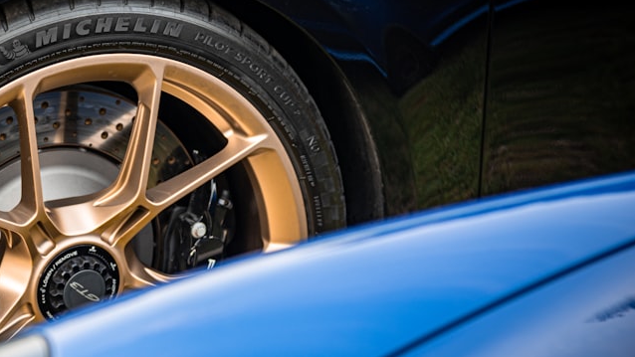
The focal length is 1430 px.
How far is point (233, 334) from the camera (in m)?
1.053
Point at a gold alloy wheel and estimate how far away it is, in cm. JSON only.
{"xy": [50, 205], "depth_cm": 165.9}
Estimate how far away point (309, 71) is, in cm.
175.7
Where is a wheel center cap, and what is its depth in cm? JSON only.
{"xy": [77, 279], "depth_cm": 163.1}
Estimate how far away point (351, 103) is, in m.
1.738
